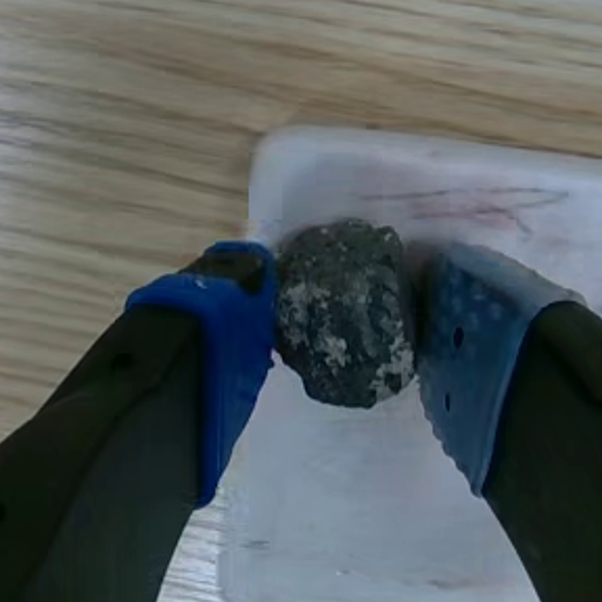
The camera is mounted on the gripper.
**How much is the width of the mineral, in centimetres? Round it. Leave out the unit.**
2

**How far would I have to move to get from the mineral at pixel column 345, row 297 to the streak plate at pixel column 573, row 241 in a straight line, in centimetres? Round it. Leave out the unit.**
3

